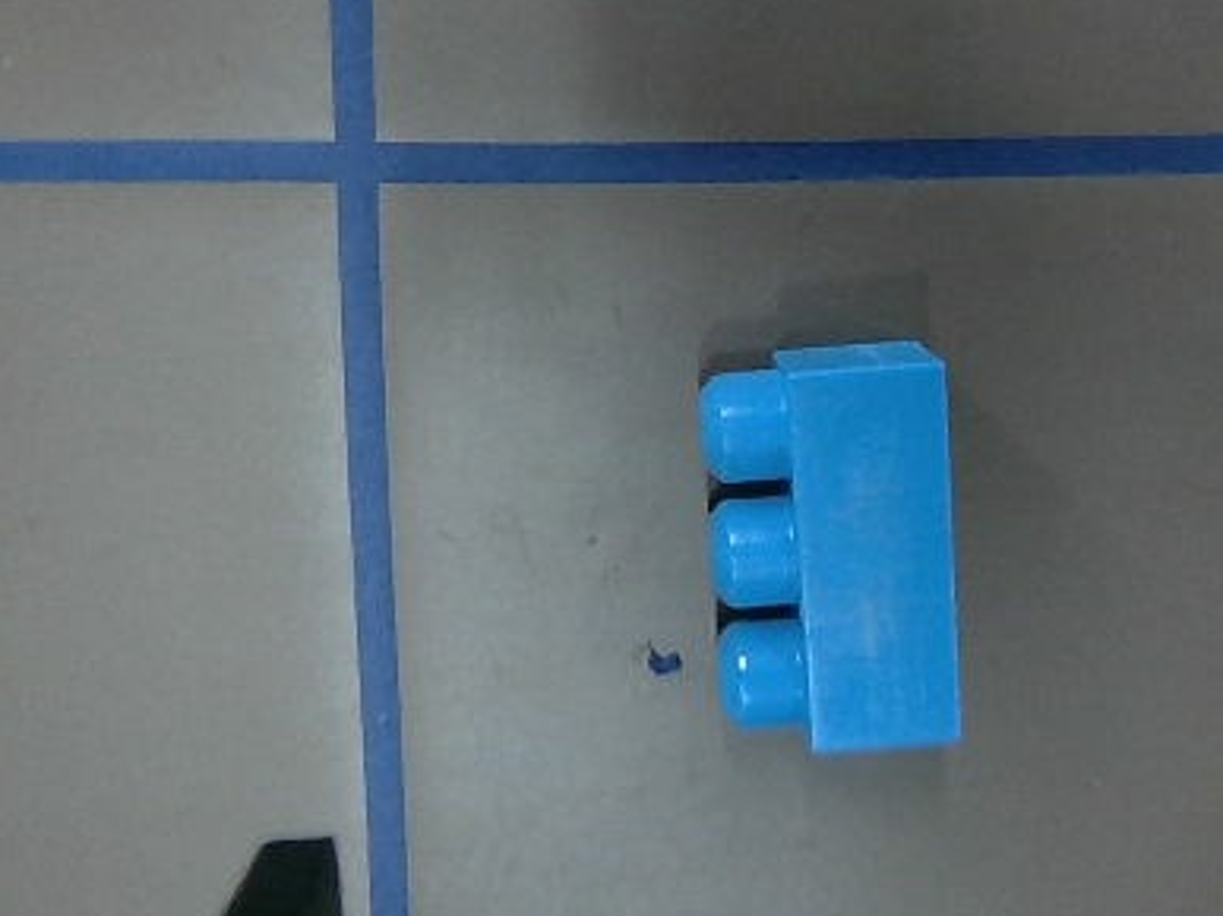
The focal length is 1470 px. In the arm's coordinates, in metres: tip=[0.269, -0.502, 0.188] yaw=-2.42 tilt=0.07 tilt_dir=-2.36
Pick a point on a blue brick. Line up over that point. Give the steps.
Blue brick: pixel (842, 424)
Spot straight below the gripper: (681, 474)
Error right in the image ~ 0.036 m
Error up in the image ~ 0.017 m
Image right, in the arm's axes = (cos(yaw), sin(yaw)) = (cos(-2.42), sin(-2.42)) = (-0.751, -0.661)
Image up, in the arm's axes = (-sin(yaw), cos(yaw)) = (0.661, -0.751)
Move = error right * image right + error up * image up = 0.036 * (-0.751, -0.661) + 0.017 * (0.661, -0.751) = (-0.016, -0.037) m
Target = tip + move = (0.269, -0.502) + (-0.016, -0.037) = (0.253, -0.539) m
Length of the move = sqrt((-0.016)**2 + (-0.037)**2) = 0.040 m
Lined up before the move (within 0.02 m)? 0.040 >= 0.02, so no
